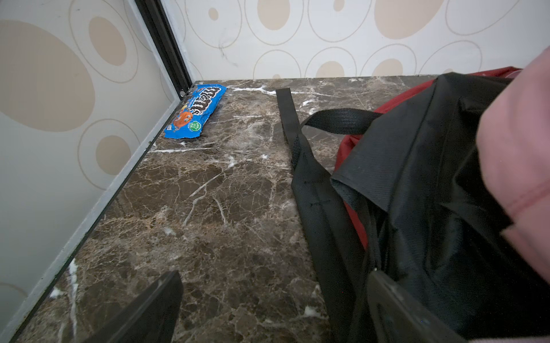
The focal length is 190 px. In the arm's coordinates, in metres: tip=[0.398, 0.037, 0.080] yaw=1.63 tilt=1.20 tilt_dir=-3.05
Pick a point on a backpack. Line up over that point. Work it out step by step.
Backpack: pixel (404, 197)
Where the gripper would land: (280, 306)
Offset right in the picture ≈ 0.090 m
Offset up in the picture ≈ 0.050 m
Picture right, in the arm's axes = (cos(yaw), sin(yaw)) = (cos(1.63), sin(1.63)) = (-0.059, 0.998)
Picture up, in the arm's axes = (-sin(yaw), cos(yaw)) = (-0.998, -0.059)
Move = offset right × picture right + offset up × picture up = 0.090 × (-0.059, 0.998) + 0.050 × (-0.998, -0.059) = (-0.055, 0.087) m
Target = tip + move = (0.398, 0.037) + (-0.055, 0.087) = (0.343, 0.124) m
Distance to move = √((-0.055)² + 0.087²) = 0.103 m
Lined up before moving (within 0.02 m)? 0.103 ≥ 0.02, so no
